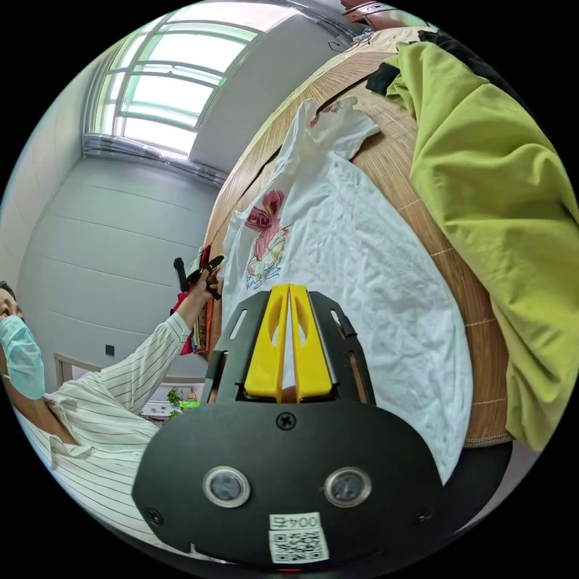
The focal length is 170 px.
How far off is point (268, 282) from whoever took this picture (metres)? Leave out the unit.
0.336
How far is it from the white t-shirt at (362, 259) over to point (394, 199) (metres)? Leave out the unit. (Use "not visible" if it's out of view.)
0.086
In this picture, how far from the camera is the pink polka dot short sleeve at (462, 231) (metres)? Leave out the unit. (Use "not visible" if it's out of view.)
not visible
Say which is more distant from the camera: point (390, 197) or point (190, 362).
point (190, 362)
